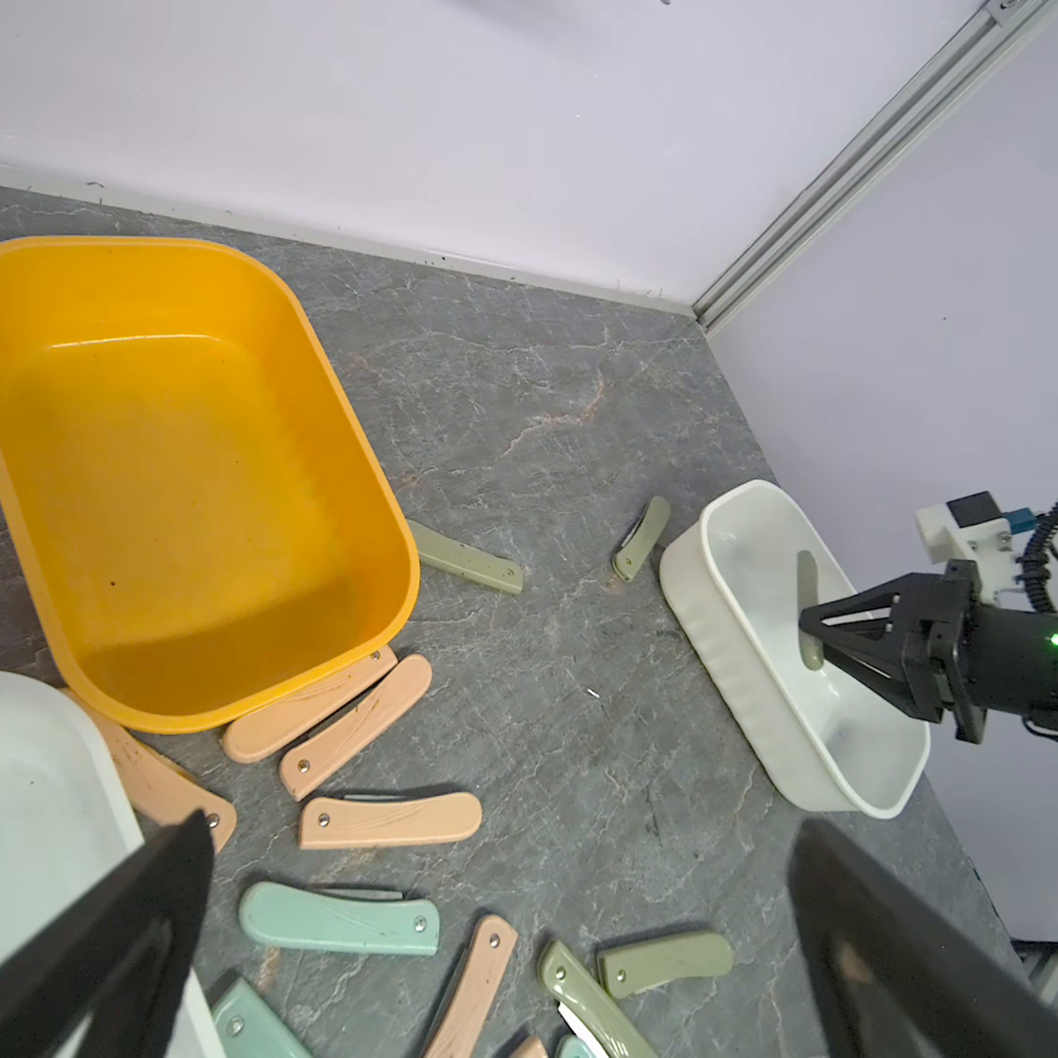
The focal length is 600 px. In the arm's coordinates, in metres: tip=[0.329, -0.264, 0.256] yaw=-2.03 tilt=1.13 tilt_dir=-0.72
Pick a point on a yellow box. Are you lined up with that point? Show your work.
Yellow box: at (176, 438)
Where the gripper would land, going straight down: (230, 914)
Error right in the image ≈ -0.081 m
Error up in the image ≈ 0.222 m
Image right, in the arm's axes = (cos(yaw), sin(yaw)) = (cos(-2.03), sin(-2.03)) = (-0.443, -0.896)
Image up, in the arm's axes = (-sin(yaw), cos(yaw)) = (0.896, -0.443)
Move = error right × image right + error up × image up = -0.081 × (-0.443, -0.896) + 0.222 × (0.896, -0.443) = (0.235, -0.026) m
Goal = tip + move = (0.329, -0.264) + (0.235, -0.026) = (0.564, -0.290) m
Length of the move = √(0.235² + (-0.026)²) = 0.236 m
Lined up (within 0.02 m)? 0.236 ≥ 0.02, so no
